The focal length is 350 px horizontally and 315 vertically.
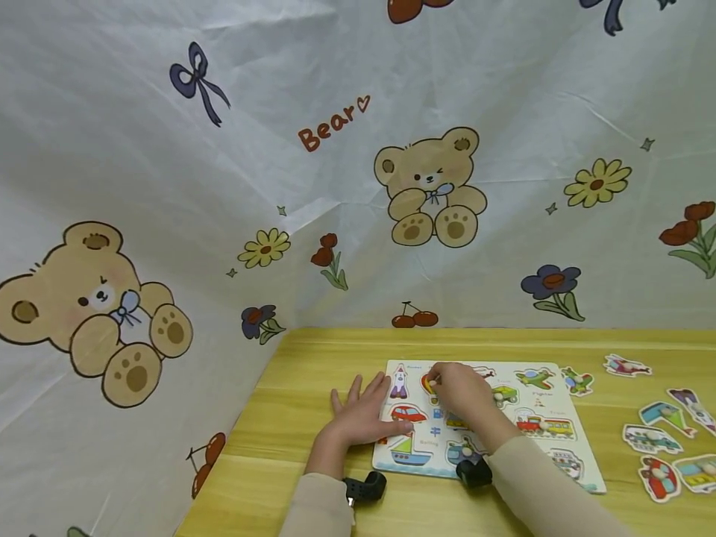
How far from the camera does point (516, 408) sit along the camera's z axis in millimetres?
544

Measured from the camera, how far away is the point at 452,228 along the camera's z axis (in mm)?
611

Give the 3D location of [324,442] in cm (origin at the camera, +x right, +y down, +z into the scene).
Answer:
(-4.6, 26.2, 47.3)

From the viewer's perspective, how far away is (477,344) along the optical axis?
68.6cm

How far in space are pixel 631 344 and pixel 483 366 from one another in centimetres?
26.6

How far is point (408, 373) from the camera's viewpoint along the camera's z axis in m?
0.643

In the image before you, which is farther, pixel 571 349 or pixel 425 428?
pixel 571 349

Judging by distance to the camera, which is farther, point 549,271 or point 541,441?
point 549,271

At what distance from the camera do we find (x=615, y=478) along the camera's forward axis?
443mm

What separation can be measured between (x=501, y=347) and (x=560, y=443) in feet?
0.669

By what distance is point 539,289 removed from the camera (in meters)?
0.643

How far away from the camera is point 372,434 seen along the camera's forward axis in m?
0.513

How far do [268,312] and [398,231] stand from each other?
317 mm

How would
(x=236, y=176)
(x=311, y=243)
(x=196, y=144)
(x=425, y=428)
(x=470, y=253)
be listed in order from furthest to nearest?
(x=311, y=243) > (x=470, y=253) > (x=425, y=428) > (x=236, y=176) > (x=196, y=144)

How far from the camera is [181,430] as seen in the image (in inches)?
19.16

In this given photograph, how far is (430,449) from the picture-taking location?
20.14 inches

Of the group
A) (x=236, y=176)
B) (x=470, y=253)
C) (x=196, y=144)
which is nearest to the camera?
(x=196, y=144)

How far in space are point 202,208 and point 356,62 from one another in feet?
1.112

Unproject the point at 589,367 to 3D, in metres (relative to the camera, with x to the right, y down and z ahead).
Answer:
(0.394, 0.186, 0.598)

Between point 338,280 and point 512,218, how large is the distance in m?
0.341

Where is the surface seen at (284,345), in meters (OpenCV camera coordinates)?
(-0.161, 0.189, 0.772)

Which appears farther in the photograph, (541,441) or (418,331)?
(418,331)

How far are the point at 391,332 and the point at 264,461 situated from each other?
0.355 m
